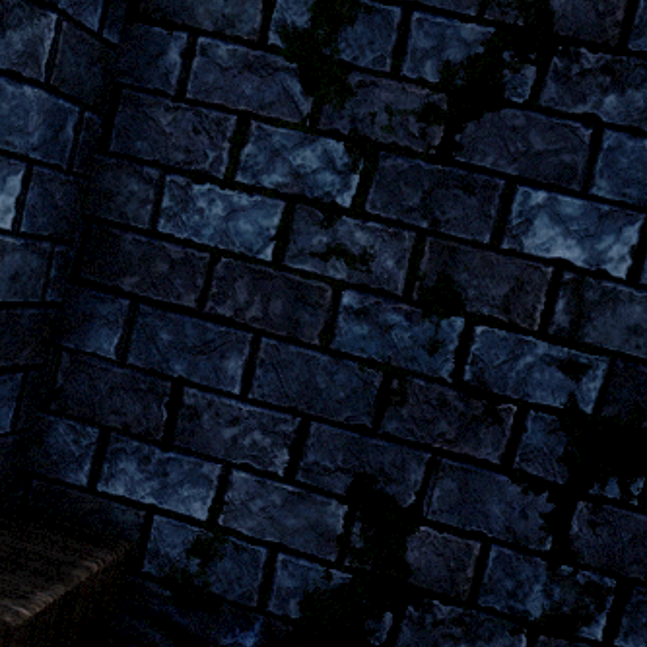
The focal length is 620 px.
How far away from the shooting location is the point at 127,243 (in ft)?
6.24

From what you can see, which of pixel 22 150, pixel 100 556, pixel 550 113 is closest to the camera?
pixel 550 113

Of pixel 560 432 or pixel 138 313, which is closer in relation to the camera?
pixel 560 432

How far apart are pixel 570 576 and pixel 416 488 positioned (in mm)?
479

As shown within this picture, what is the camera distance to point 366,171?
1.71 m

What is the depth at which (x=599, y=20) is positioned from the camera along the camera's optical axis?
5.04 ft

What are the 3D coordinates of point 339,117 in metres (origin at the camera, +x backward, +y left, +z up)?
(-1.73, -0.05, 0.57)

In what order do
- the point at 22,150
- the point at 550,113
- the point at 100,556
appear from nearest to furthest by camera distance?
1. the point at 550,113
2. the point at 22,150
3. the point at 100,556

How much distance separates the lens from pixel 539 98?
1583 mm

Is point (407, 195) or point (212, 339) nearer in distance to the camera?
point (407, 195)

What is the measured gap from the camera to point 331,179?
1.74 metres

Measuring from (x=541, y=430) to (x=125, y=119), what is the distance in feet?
4.79

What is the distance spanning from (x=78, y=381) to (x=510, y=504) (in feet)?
4.23

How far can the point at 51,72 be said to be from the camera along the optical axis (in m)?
1.69

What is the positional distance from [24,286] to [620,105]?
64.9 inches

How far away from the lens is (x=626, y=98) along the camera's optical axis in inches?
60.0

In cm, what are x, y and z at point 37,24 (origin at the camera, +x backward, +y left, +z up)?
(-164, 67, 72)

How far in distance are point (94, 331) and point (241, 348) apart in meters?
0.44

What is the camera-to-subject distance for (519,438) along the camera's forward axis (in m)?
1.63

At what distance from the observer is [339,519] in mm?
1767

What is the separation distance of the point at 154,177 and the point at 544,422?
1293 millimetres

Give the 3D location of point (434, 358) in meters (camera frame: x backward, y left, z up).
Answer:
(-1.68, -0.31, -0.10)
